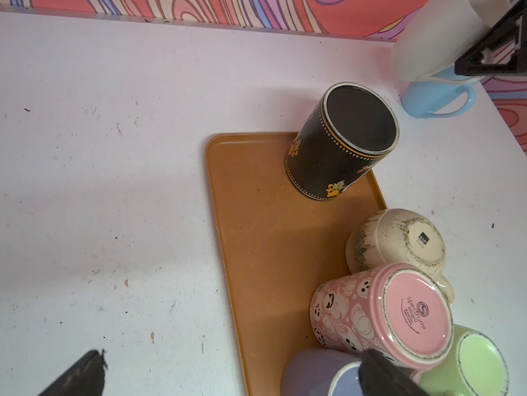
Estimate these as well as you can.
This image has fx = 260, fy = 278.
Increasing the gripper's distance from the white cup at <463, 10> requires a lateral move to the left.
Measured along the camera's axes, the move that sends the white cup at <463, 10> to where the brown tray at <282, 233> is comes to 178 mm to the left, 228 mm down and 81 mm forward.
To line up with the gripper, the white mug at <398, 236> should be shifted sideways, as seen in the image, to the left.
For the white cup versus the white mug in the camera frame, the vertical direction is up.
